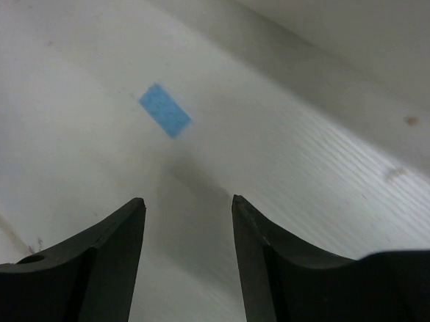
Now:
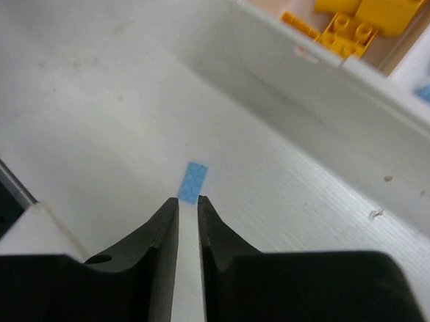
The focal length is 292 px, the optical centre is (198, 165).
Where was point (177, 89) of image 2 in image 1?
[118, 21]
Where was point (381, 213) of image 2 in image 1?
[403, 172]
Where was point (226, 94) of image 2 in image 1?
[181, 22]
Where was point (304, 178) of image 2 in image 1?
[291, 129]
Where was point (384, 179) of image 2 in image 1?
[405, 121]
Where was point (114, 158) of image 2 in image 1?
[45, 120]
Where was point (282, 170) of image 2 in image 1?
[261, 120]
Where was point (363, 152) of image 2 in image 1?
[374, 87]
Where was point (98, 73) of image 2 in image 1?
[20, 11]
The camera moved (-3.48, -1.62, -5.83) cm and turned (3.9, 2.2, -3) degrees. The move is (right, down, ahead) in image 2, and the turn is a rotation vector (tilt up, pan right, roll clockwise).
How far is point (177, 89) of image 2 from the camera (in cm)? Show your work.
Same point in image 1: (118, 21)
Lens distortion: small
Without the rotation = (118, 21) rotated by (-3.9, -2.2, 3) degrees = (116, 39)
Shift in x = 116 - 177 = -61 px
Pixels from centre = 116 - 198 = -82 px
Depth = (focal length × move right - pixels from centre × move ahead) / shift = (292 × (-3.48) - (-82) × (-5.83)) / (-61) = (-1016.16 - 478.06) / (-61) = -1494.22 / (-61) = 24.5 cm
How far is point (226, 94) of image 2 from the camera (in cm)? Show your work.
Same point in image 1: (181, 22)
Lens distortion: small
Without the rotation = (181, 22) rotated by (-3.9, -2.2, 3) degrees = (177, 45)
Shift in x = 177 - 226 = -49 px
Pixels from centre = 177 - 198 = -21 px
Depth = (focal length × move right - pixels from centre × move ahead) / shift = (292 × (-3.48) - (-21) × (-5.83)) / (-49) = (-1016.16 - 122.43) / (-49) = -1138.59 / (-49) = 23.2 cm
